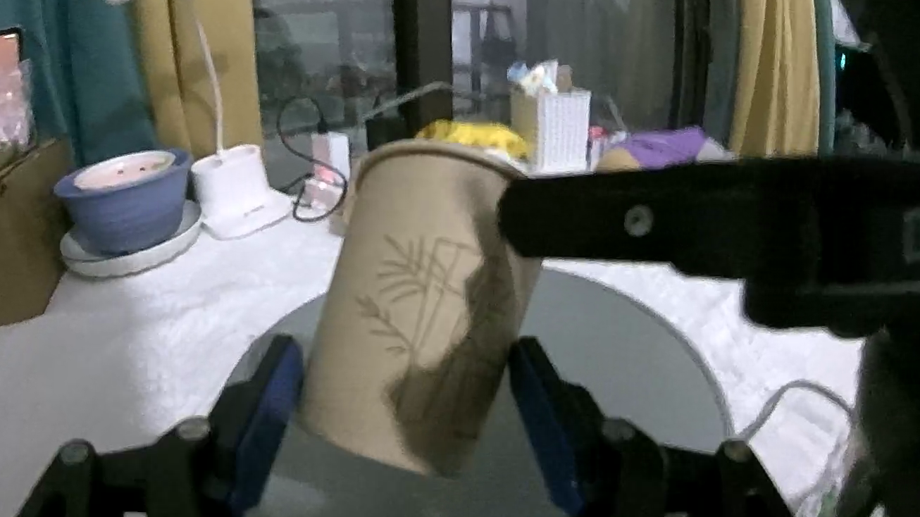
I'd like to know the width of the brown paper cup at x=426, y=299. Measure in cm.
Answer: 5.2 cm
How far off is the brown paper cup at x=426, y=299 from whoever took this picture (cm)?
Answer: 10.4 cm
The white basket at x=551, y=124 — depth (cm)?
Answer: 57.9 cm
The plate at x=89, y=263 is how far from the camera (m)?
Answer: 0.346 m
